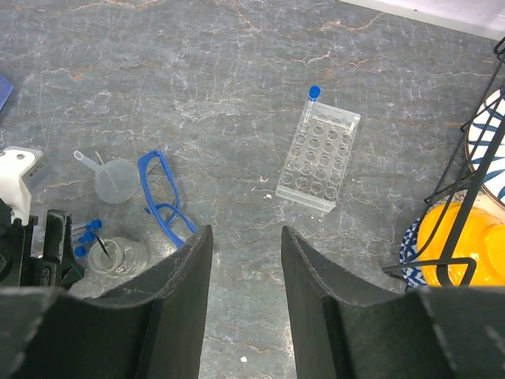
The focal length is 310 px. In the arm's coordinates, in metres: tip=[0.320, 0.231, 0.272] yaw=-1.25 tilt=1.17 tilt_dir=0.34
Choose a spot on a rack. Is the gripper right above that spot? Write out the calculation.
Rack: pixel (476, 178)
Where the gripper would land: (256, 265)
Error right in the image ~ 0.192 m
Error up in the image ~ 0.061 m
Image right, in the arm's axes = (cos(yaw), sin(yaw)) = (cos(-1.25), sin(-1.25)) = (0.315, -0.949)
Image up, in the arm's axes = (-sin(yaw), cos(yaw)) = (0.949, 0.315)
Move = error right * image right + error up * image up = 0.192 * (0.315, -0.949) + 0.061 * (0.949, 0.315) = (0.118, -0.163) m
Goal = tip + move = (0.320, 0.231) + (0.118, -0.163) = (0.438, 0.068) m
Distance to move = sqrt(0.118**2 + (-0.163)**2) = 0.201 m
Lined up (within 0.02 m)? 0.201 >= 0.02, so no
